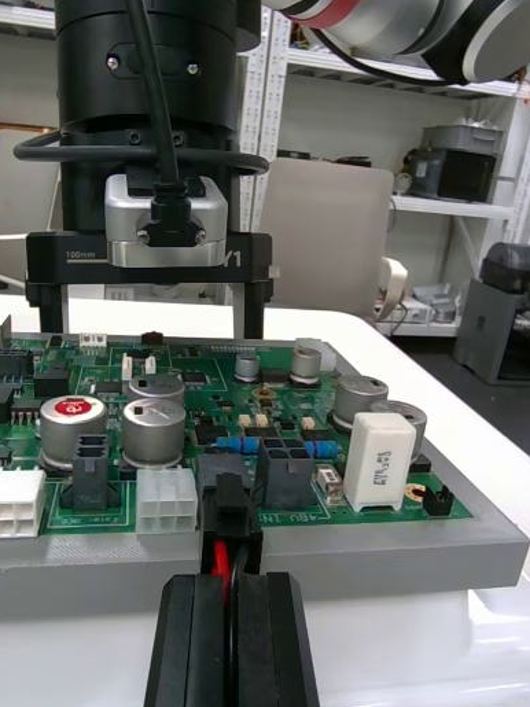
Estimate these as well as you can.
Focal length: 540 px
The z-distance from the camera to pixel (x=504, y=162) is 293.4 cm.
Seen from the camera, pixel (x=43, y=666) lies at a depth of 13.0 cm.
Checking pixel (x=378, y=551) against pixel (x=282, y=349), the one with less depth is pixel (x=378, y=551).
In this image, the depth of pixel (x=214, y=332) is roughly 75.7 cm.
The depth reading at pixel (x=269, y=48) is 238.5 cm.
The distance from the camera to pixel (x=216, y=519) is 11.9 cm.
